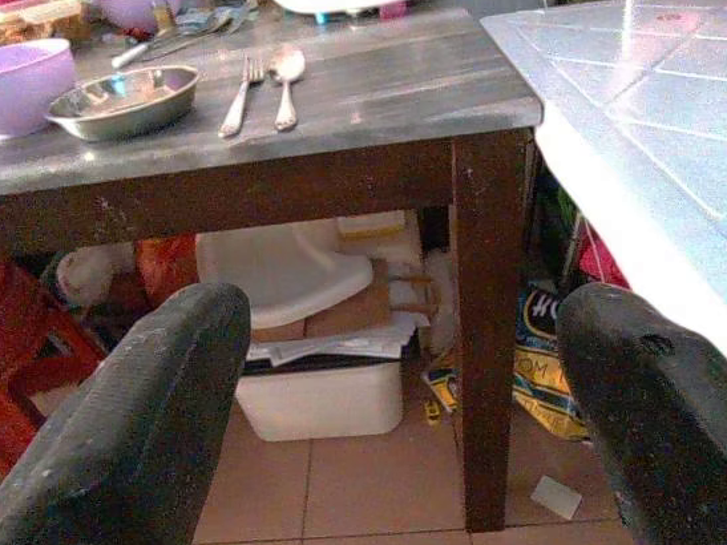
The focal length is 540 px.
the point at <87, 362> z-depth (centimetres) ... 92.8
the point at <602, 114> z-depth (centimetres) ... 38.2
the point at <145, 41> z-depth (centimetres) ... 78.7
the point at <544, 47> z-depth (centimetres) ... 54.3
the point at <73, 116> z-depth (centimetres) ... 49.3
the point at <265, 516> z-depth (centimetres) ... 90.0
